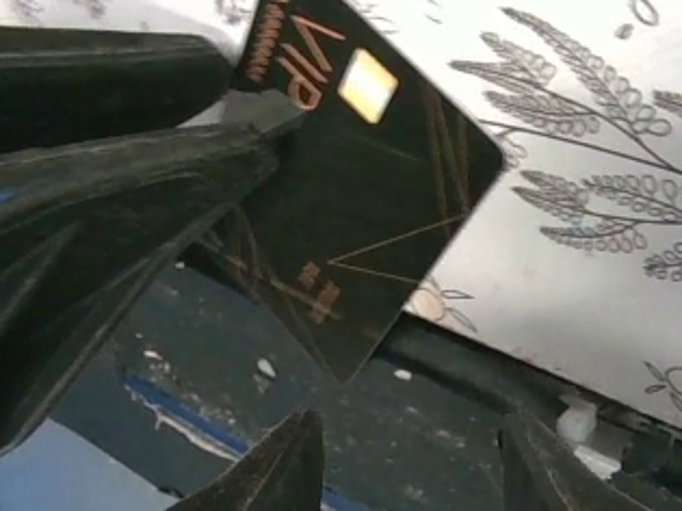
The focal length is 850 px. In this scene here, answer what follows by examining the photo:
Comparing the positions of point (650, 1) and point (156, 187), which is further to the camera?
point (156, 187)

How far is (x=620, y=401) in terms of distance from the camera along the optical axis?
14.3 cm

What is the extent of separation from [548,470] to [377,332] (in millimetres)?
74

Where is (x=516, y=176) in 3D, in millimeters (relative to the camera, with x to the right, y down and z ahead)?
(28, -13, 136)

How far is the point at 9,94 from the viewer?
0.15 meters

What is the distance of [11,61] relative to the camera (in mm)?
147

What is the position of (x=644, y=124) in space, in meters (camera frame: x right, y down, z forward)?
(0.042, -0.018, 0.116)

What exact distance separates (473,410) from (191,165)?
7.9cm

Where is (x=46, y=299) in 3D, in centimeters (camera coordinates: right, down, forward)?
(-5.2, 0.8, 15.6)

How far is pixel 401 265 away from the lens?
0.17 metres

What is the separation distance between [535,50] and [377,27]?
0.096 feet

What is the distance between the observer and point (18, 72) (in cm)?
14.8

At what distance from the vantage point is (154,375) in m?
0.28

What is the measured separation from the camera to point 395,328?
0.606 feet

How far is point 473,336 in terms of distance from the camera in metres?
0.16

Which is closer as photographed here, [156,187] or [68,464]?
[156,187]

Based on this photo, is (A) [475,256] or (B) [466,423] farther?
(B) [466,423]

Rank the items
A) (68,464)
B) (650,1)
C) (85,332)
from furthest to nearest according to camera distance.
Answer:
(68,464), (85,332), (650,1)

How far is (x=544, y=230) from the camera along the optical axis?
0.450 feet

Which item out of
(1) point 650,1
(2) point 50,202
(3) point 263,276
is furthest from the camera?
(3) point 263,276

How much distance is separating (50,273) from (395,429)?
3.57 inches

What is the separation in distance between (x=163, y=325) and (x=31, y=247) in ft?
0.39
